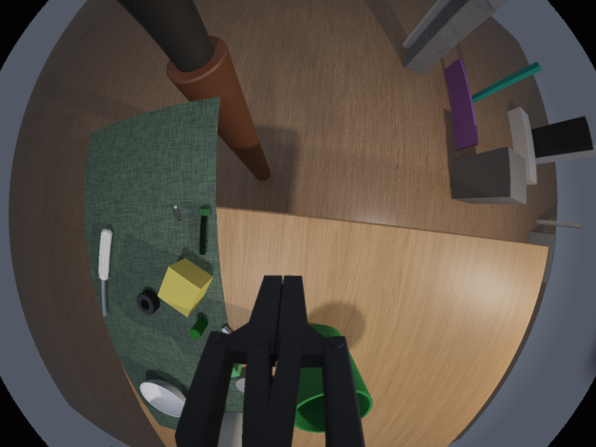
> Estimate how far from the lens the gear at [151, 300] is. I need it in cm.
Roughly 20.9 centimeters
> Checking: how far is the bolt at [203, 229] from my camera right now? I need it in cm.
Roughly 21.7 centimeters
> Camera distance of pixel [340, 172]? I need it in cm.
Roughly 118.1 centimeters
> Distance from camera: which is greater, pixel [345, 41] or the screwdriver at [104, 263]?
Pixel [345, 41]
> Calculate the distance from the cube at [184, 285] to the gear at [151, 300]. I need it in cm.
Roughly 8.2 centimeters
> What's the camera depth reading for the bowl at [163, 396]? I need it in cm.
Roughly 23.0 centimeters
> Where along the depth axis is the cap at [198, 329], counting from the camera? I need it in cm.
Roughly 20.6 centimeters
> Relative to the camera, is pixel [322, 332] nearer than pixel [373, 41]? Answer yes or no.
Yes
